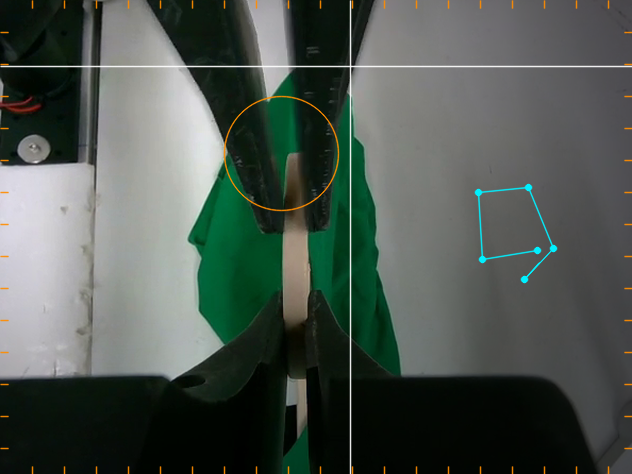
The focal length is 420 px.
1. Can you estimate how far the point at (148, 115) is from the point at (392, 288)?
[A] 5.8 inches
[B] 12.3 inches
[B]
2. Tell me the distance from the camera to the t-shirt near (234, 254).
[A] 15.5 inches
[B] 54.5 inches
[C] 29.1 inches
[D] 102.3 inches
[A]
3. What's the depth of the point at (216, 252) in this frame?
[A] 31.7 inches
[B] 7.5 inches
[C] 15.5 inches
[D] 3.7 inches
[C]
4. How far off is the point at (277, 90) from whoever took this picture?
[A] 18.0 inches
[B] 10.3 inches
[A]
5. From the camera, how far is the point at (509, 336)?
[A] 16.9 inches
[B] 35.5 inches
[A]
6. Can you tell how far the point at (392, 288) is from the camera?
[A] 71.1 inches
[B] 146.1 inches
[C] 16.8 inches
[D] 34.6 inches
[C]
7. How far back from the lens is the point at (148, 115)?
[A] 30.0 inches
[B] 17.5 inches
[B]
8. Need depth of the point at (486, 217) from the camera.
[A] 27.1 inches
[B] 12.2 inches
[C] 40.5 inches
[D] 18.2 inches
[D]
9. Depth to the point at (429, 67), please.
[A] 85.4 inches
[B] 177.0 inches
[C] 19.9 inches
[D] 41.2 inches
[C]
